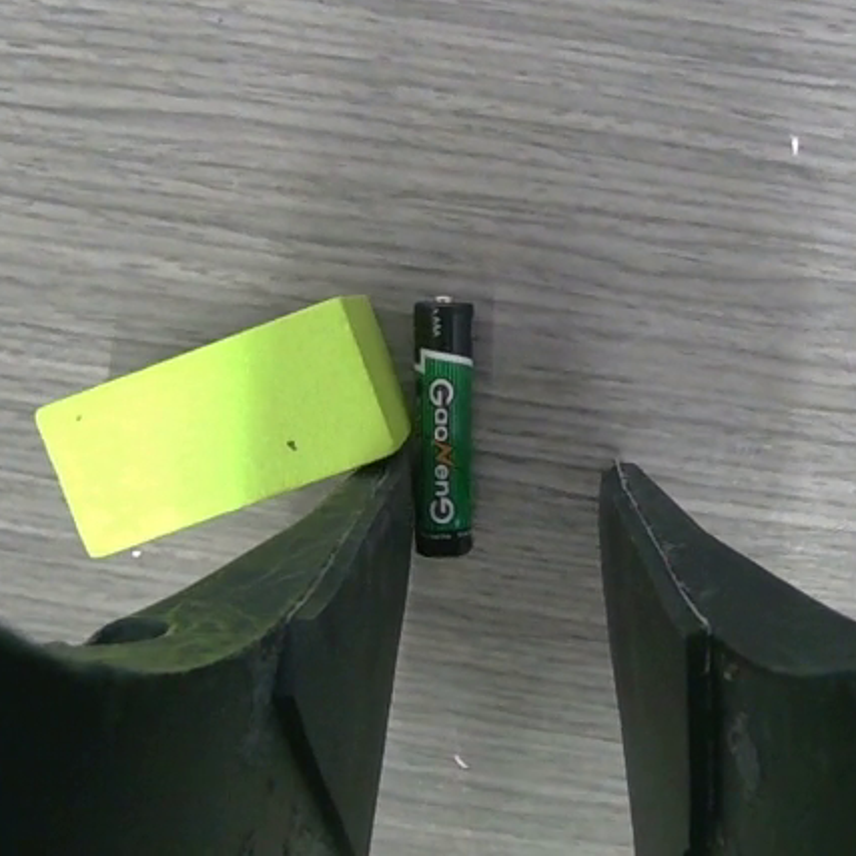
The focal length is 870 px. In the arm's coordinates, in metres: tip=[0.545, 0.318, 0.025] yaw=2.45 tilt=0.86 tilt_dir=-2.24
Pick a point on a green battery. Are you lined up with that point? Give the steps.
Green battery: pixel (442, 315)
Where the gripper would land if lowered straight down: (502, 475)
Error right in the image ~ -0.010 m
Error up in the image ~ 0.027 m
Image right, in the arm's axes = (cos(yaw), sin(yaw)) = (cos(2.45), sin(2.45)) = (-0.770, 0.638)
Image up, in the arm's axes = (-sin(yaw), cos(yaw)) = (-0.638, -0.770)
Move = error right * image right + error up * image up = -0.010 * (-0.770, 0.638) + 0.027 * (-0.638, -0.770) = (-0.010, -0.027) m
Goal = tip + move = (0.545, 0.318) + (-0.010, -0.027) = (0.535, 0.291) m
Length of the move = sqrt((-0.010)**2 + (-0.027)**2) = 0.029 m
Lined up (within 0.02 m)? 0.029 >= 0.02, so no
